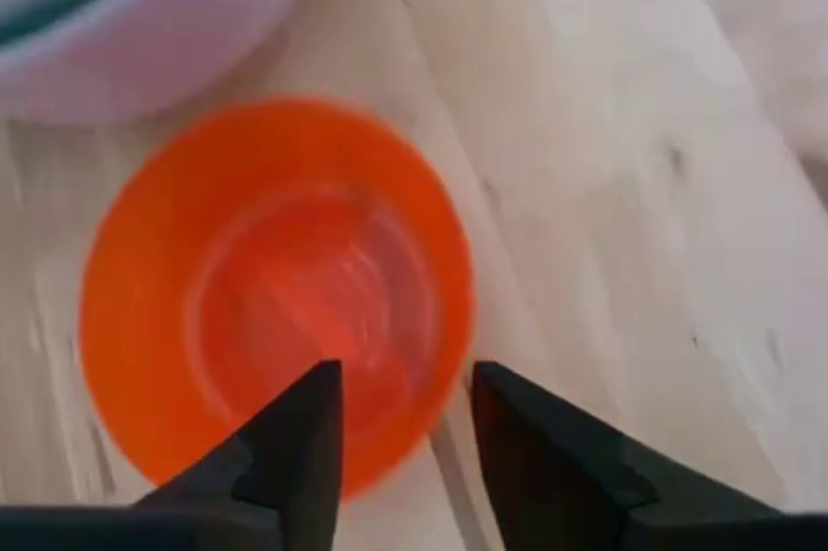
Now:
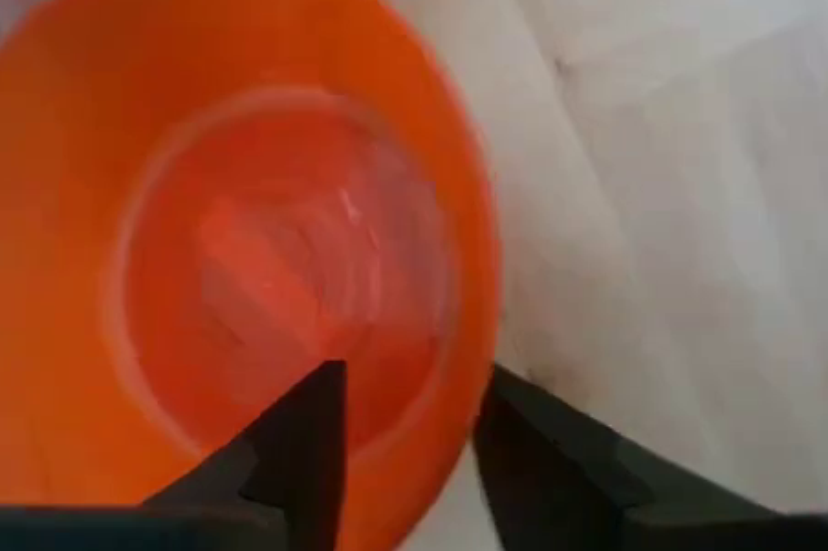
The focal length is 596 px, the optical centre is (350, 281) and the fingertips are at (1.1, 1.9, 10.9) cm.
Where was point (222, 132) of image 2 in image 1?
[270, 217]
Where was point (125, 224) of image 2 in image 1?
[202, 277]
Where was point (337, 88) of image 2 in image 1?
[359, 188]
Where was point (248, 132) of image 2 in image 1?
[293, 217]
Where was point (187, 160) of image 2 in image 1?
[244, 234]
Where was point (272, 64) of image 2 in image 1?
[311, 175]
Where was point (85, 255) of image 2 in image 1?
[174, 297]
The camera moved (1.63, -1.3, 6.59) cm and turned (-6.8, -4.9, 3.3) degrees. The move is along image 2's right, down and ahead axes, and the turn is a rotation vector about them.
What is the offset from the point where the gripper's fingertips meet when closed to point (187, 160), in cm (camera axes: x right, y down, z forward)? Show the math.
In image 1: (244, 234)
Lens distortion: small
With the camera's turn undone = (244, 234) rotated by (6.8, 4.9, -3.3) degrees = (290, 168)
Parallax in x = 290 - 187 = 103 px
Pixels from centre = 290 - 350 = -60 px
Depth = (focal length × move right - pixels from centre × move ahead) / parallax = (596 × 1.63 - (-60) × 6.59) / 103 = (971.48 - (-395.4)) / 103 = 1366.88 / 103 = 13.3 cm
Right of the camera = (x - centre x) × depth / focal length = (187 - 350) × 13.3 / 596 = -3.6 cm
Down from the camera = (y - centre y) × depth / focal length = (160 - 281) × 13.3 / 596 = -2.7 cm
Offset = (right, down, depth) - fingertips = (-3.6, -2.7, 13.3) - (1.1, 1.9, 10.9) = (-4.7, -4.6, 2.4) cm
Between the fingers? no
